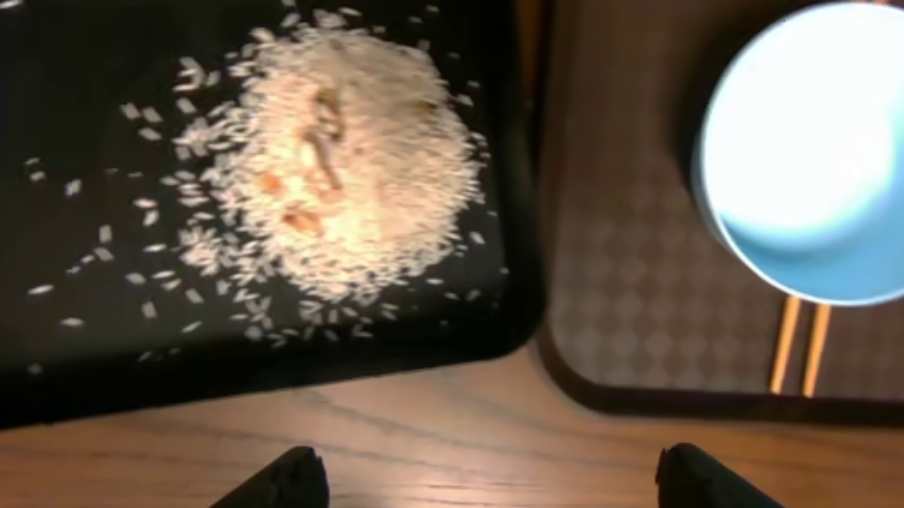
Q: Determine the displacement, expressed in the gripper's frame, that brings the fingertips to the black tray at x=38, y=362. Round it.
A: It's 20 cm left, 7 cm down and 13 cm forward.
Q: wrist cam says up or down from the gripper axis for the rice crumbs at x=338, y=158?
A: Up, toward the rice crumbs at x=338, y=158.
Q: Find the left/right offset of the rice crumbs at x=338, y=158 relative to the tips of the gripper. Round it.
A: Roughly 7 cm left.
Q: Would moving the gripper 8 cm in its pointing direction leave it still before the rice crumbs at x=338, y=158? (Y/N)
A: Y.
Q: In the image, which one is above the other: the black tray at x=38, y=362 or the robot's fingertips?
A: In the image, the black tray at x=38, y=362 is above the robot's fingertips.
